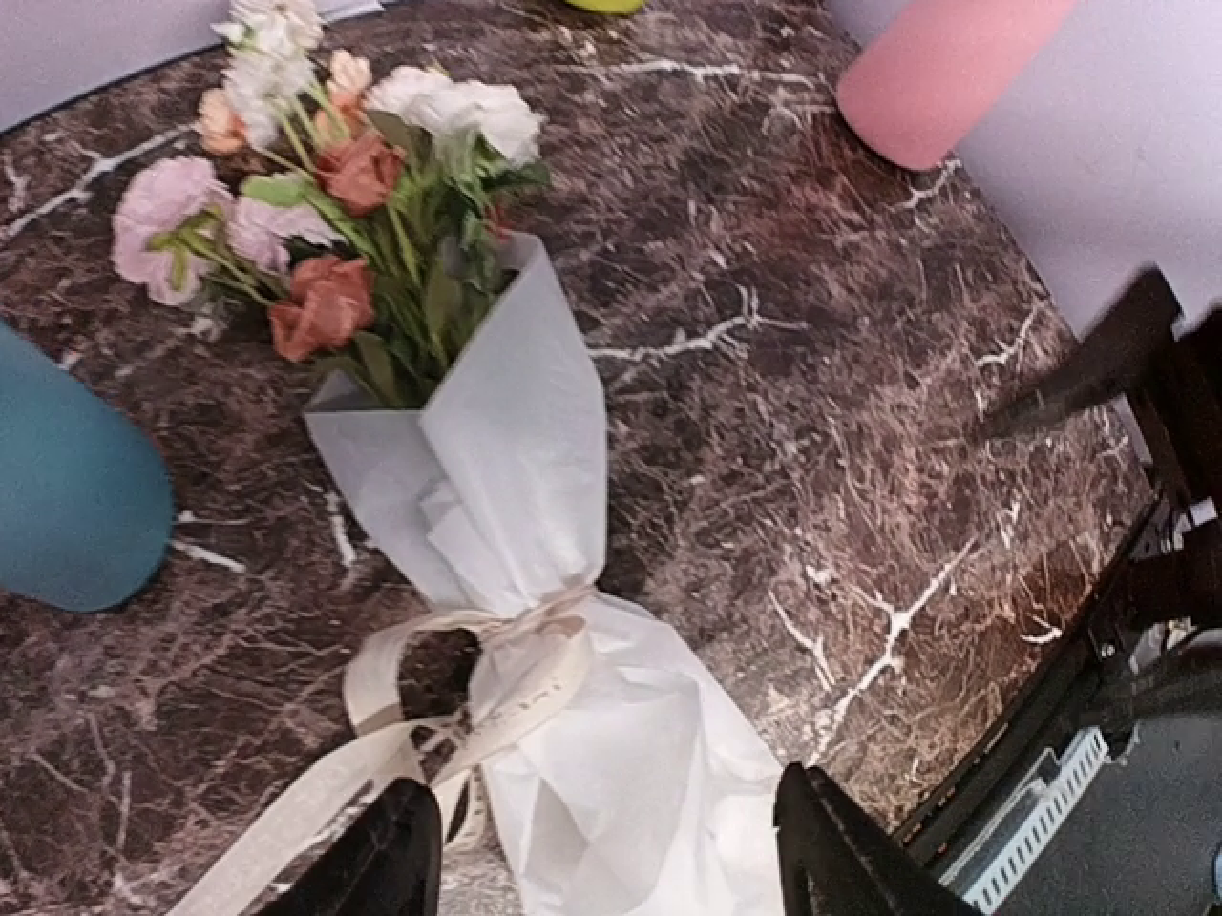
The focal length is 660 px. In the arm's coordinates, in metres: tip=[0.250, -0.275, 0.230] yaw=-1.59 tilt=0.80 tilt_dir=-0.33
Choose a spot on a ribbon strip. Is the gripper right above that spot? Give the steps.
Ribbon strip: at (379, 754)
Where the gripper would land: (481, 731)
Offset right in the picture ~ -0.043 m
Offset up in the picture ~ -0.018 m
Picture right, in the arm's axes = (cos(yaw), sin(yaw)) = (cos(-1.59), sin(-1.59)) = (-0.019, -1.000)
Picture up, in the arm's axes = (-sin(yaw), cos(yaw)) = (1.000, -0.019)
Move = offset right * picture right + offset up * picture up = -0.043 * (-0.019, -1.000) + (-0.018) * (1.000, -0.019) = (-0.017, 0.043) m
Goal = tip + move = (0.250, -0.275) + (-0.017, 0.043) = (0.233, -0.232) m
Distance to move = sqrt((-0.017)**2 + 0.043**2) = 0.046 m
Lined up (within 0.02 m)? 0.046 >= 0.02, so no
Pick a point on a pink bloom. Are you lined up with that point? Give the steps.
Pink bloom: at (172, 189)
Where the gripper would land: (481, 731)
Offset right in the picture ~ -0.172 m
Offset up in the picture ~ 0.233 m
Picture right, in the arm's axes = (cos(yaw), sin(yaw)) = (cos(-1.59), sin(-1.59)) = (-0.019, -1.000)
Picture up, in the arm's axes = (-sin(yaw), cos(yaw)) = (1.000, -0.019)
Move = offset right * picture right + offset up * picture up = -0.172 * (-0.019, -1.000) + 0.233 * (1.000, -0.019) = (0.236, 0.168) m
Goal = tip + move = (0.250, -0.275) + (0.236, 0.168) = (0.486, -0.107) m
Distance to move = sqrt(0.236**2 + 0.168**2) = 0.290 m
Lined up (within 0.02 m)? 0.290 >= 0.02, so no
